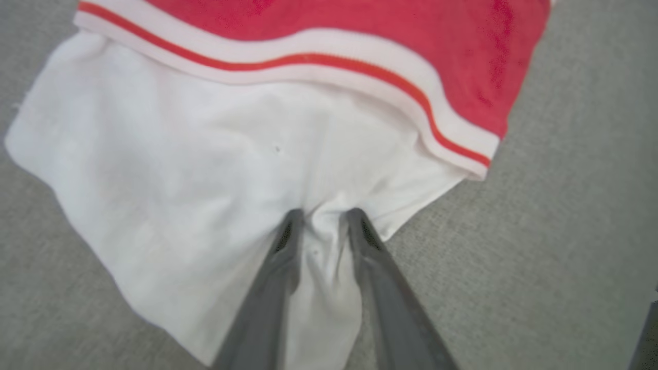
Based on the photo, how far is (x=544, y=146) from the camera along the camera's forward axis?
0.343ft

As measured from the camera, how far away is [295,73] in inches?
3.88

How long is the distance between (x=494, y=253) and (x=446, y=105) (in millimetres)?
62

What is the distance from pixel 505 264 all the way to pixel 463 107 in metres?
0.065

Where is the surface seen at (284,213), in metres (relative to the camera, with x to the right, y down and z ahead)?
(-0.016, 0.013, 0.095)

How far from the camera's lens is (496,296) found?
9.6 cm

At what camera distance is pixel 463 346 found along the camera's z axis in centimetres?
9.3

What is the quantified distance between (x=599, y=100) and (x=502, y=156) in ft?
0.179

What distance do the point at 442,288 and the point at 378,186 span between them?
0.047 metres

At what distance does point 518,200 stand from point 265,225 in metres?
0.102

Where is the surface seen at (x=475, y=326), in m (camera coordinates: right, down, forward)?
(0.057, 0.056, 0.094)

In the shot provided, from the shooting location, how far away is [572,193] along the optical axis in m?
0.101

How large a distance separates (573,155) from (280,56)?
0.129 meters

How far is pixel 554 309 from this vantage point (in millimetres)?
96

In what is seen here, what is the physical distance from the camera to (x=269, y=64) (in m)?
0.098

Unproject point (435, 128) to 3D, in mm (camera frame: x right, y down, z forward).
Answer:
(42, -19, 98)

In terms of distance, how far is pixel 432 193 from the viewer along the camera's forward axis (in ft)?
0.327

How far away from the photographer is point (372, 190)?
0.097 m
